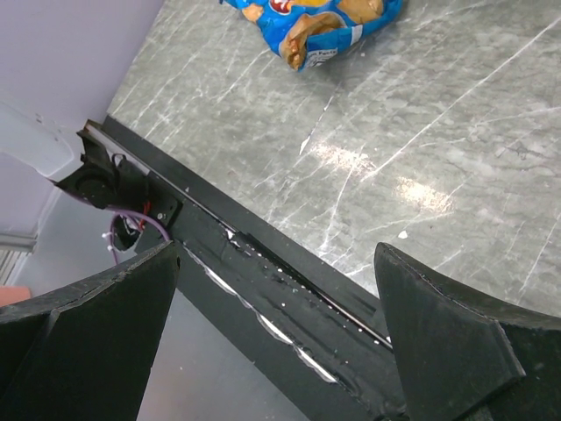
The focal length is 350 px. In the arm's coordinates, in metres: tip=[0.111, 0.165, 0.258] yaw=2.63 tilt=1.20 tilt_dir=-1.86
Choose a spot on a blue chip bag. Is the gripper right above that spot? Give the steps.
Blue chip bag: at (307, 31)
Spot straight below the gripper: (407, 281)
Gap right in the image ≈ -0.072 m
Gap up in the image ≈ 0.289 m
Image right, in the arm's axes = (cos(yaw), sin(yaw)) = (cos(2.63), sin(2.63)) = (-0.872, 0.490)
Image up, in the arm's axes = (-sin(yaw), cos(yaw)) = (-0.490, -0.872)
Move = gap right * image right + gap up * image up = -0.072 * (-0.872, 0.490) + 0.289 * (-0.490, -0.872) = (-0.079, -0.287) m
Target = tip + move = (0.111, 0.165) + (-0.079, -0.287) = (0.032, -0.122) m
Length of the move = sqrt((-0.079)^2 + (-0.287)^2) = 0.298 m
Lined up (within 0.02 m)? 0.298 >= 0.02, so no
